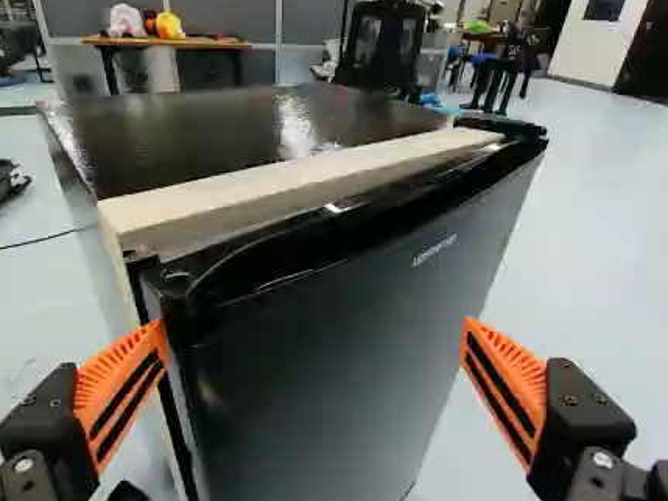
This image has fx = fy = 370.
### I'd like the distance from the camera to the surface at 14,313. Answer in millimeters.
1141 millimeters

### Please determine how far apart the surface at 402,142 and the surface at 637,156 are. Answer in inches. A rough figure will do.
156 inches

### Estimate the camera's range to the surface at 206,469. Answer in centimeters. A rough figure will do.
28 centimeters

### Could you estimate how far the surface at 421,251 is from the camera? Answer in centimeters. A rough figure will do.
33 centimeters

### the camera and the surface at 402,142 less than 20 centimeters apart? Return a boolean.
False

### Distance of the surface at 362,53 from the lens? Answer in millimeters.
1836 millimeters

